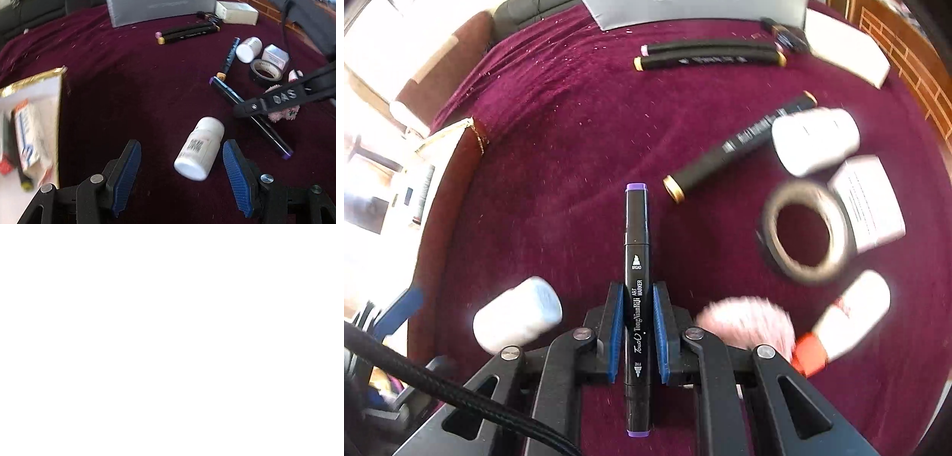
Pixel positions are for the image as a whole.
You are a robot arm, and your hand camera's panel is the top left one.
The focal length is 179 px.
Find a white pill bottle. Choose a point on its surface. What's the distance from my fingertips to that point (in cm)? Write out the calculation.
Where the fingertips would meet: pixel (179, 145), depth ≈ 13.1 cm
White pill bottle: pixel (199, 148), depth ≈ 15.1 cm
Forward = object depth - fingertip depth = 15.1 - 13.1 = 2.0 cm
Right of the fingertips ≈ 1.7 cm
Down from the fingertips ≈ 0.8 cm
Straight-line distance = √(forward² + right² + down²) = √(2.0² + 1.7² + 0.8²) = 2.7 cm
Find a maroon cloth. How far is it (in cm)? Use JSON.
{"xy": [121, 82], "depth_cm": 25.3}
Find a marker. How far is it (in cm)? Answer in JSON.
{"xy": [273, 134], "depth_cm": 18.4}
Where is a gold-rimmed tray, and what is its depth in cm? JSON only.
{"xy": [34, 82], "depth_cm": 20.3}
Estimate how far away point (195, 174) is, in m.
0.149
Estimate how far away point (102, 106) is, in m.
0.220
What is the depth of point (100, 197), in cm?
6.5
